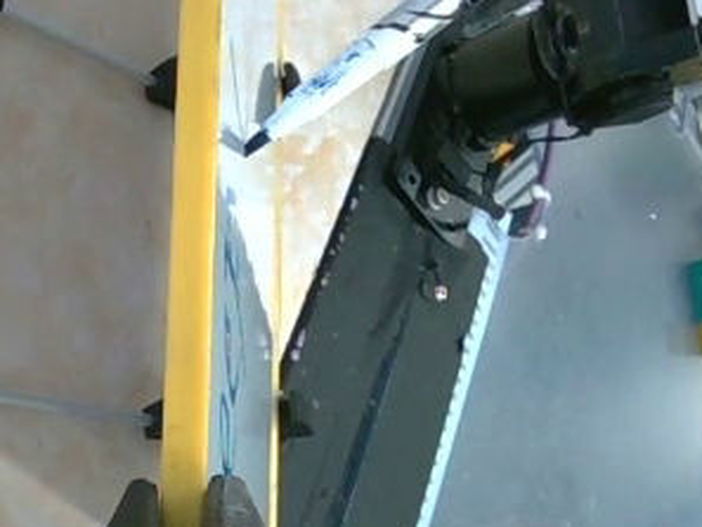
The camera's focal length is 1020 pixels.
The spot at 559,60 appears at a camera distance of 568 millimeters.
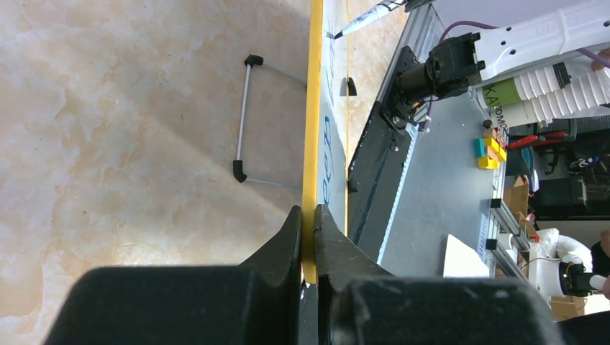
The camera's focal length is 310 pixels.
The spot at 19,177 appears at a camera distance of 227 millimeters.
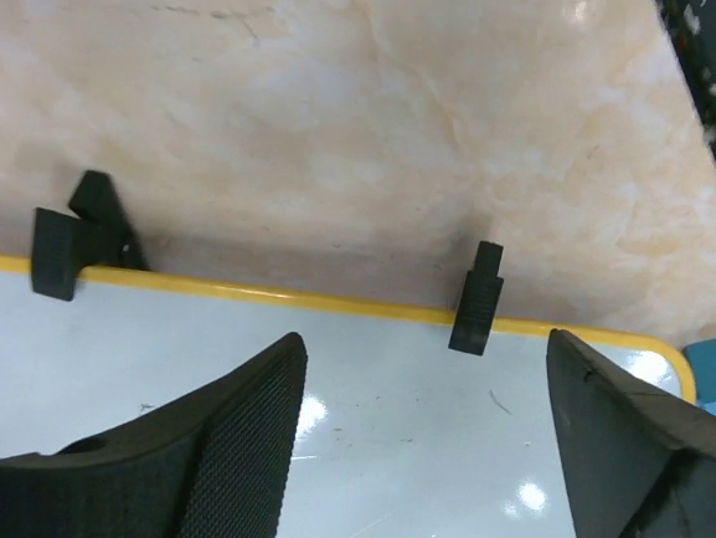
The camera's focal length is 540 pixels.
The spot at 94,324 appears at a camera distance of 205 millimeters.
